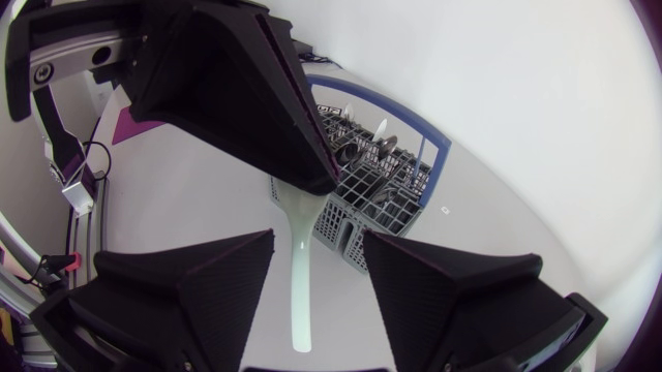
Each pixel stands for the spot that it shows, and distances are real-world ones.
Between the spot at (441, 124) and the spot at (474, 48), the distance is 10.5in.
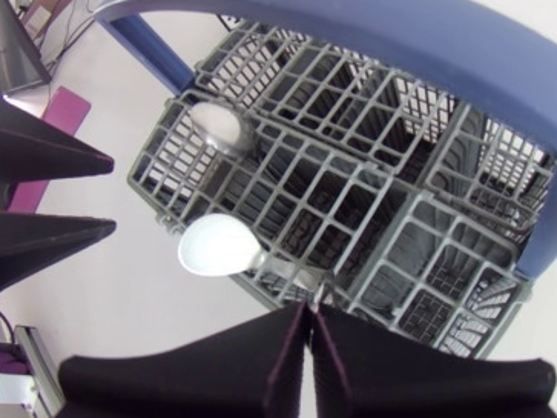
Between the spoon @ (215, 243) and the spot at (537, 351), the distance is 8.6in.
